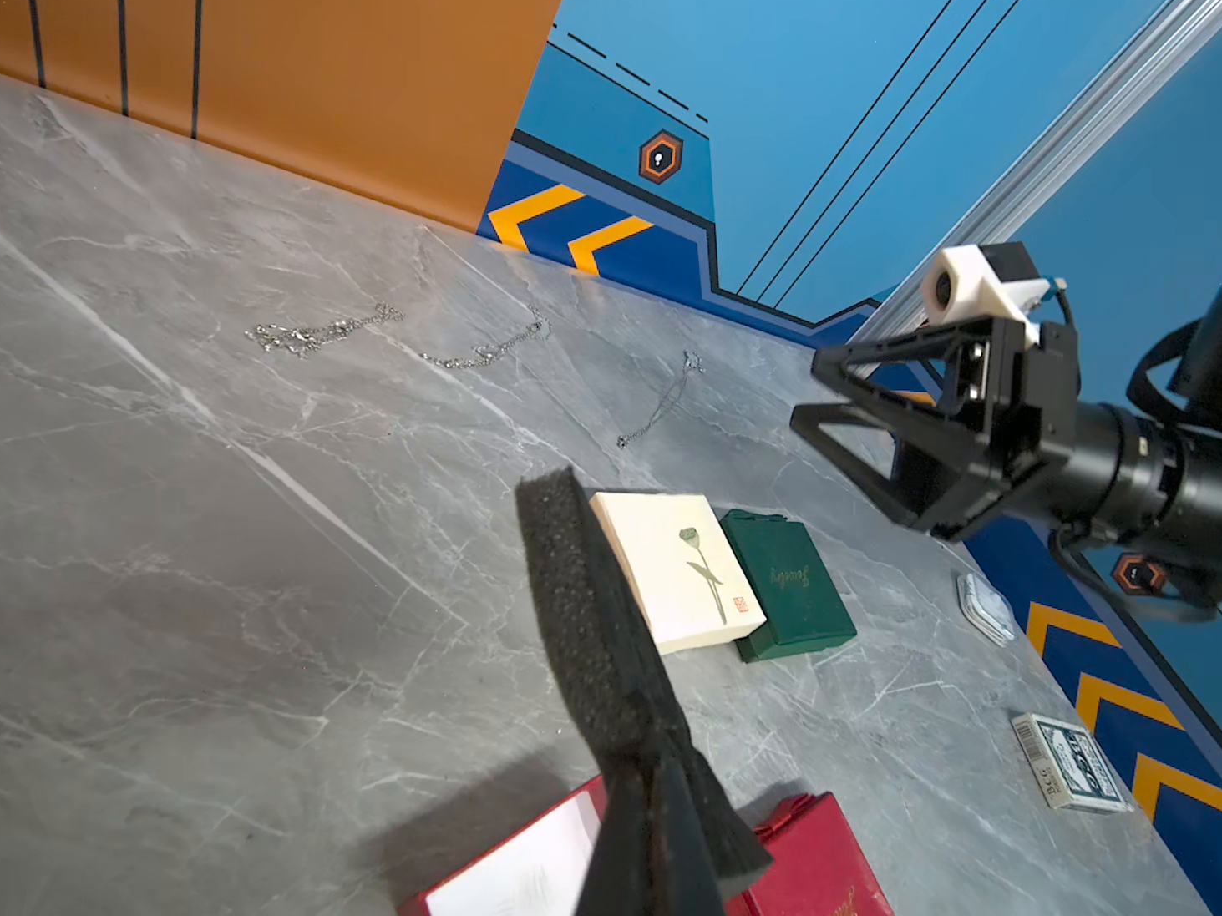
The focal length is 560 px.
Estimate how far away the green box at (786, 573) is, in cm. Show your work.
True size ≈ 9.7 cm
Edges: (778, 515), (798, 653)
Size in the image = √((798 - 778)² + (653 - 515)²) = 139 px
Distance = focal length × true size / size in the image = 560 × 9.7 / 139 = 39.1 cm
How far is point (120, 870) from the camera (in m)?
0.17
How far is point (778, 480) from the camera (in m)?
0.52
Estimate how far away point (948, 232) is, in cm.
74.5
